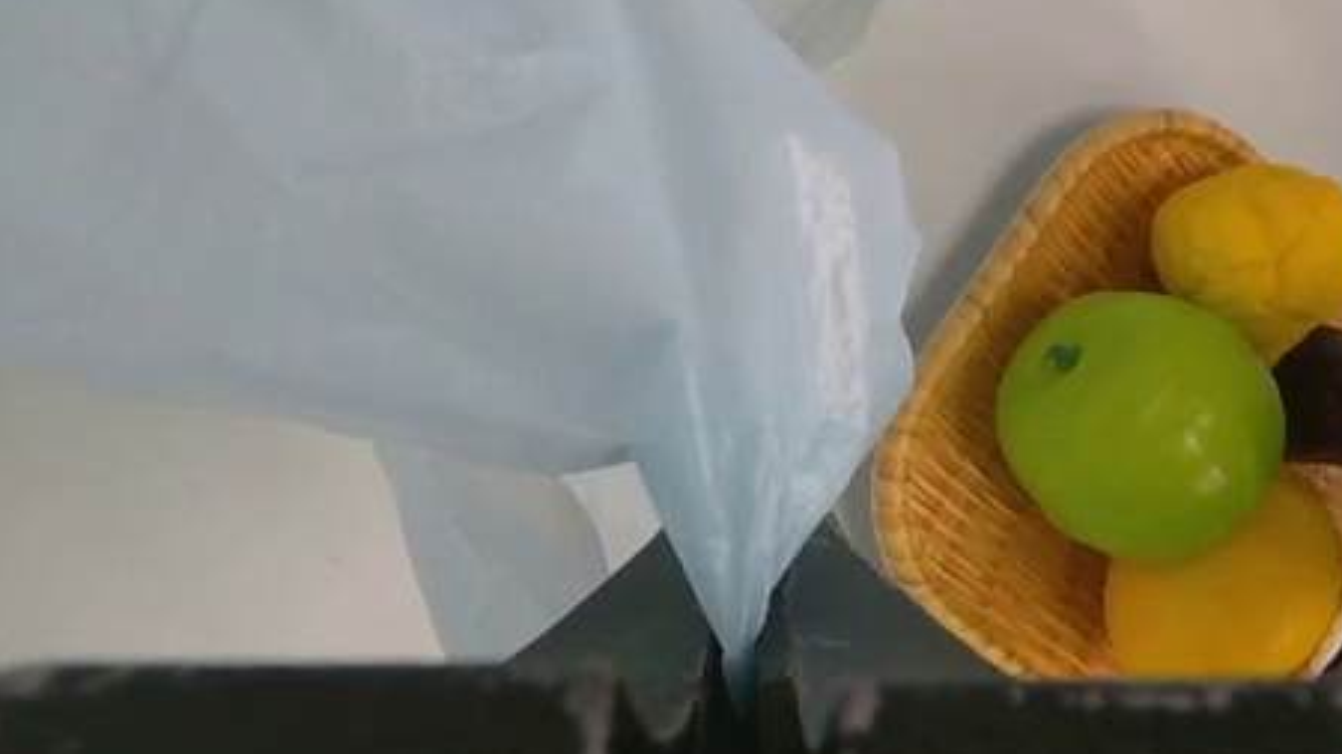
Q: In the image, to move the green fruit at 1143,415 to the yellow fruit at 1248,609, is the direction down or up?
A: Down
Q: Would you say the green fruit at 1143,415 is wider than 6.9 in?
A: Nope
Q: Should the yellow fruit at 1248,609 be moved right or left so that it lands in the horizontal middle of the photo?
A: Left
